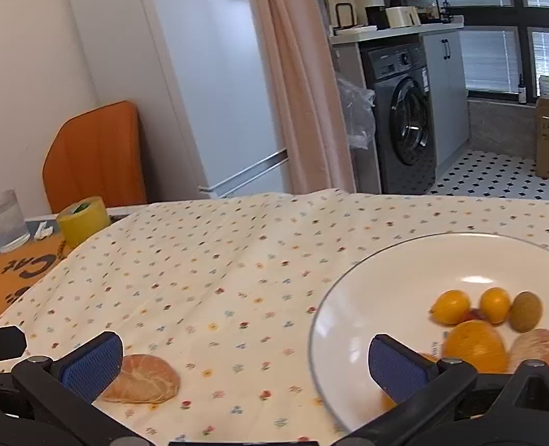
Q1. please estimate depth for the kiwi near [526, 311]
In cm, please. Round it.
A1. ~21 centimeters

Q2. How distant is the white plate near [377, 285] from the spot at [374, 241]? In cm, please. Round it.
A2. ~11 centimeters

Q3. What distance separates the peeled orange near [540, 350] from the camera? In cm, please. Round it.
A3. ~18 centimeters

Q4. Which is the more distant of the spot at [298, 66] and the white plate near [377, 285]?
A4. The spot at [298, 66]

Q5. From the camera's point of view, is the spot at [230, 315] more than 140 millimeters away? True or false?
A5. True

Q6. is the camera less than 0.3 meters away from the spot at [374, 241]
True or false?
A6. False

